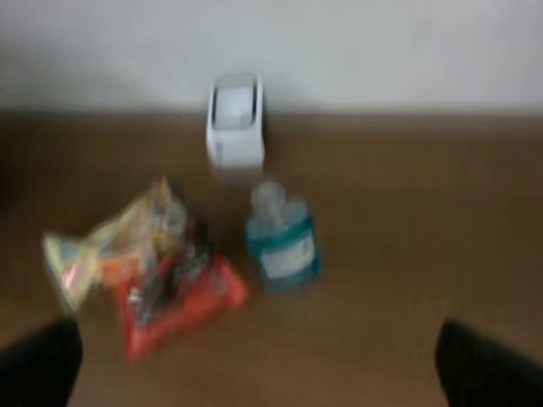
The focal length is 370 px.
* **distance to the spot at pixel 7,105 minus distance to the spot at pixel 98,215:** 27cm
* **camera range to the spot at pixel 247,348:** 43cm
* **the spot at pixel 230,144 z distance from camera:** 57cm
* **distance camera to the spot at pixel 165,43:** 61cm
* **depth at the spot at pixel 302,241:** 39cm
* **distance from camera to the spot at pixel 304,101:** 65cm
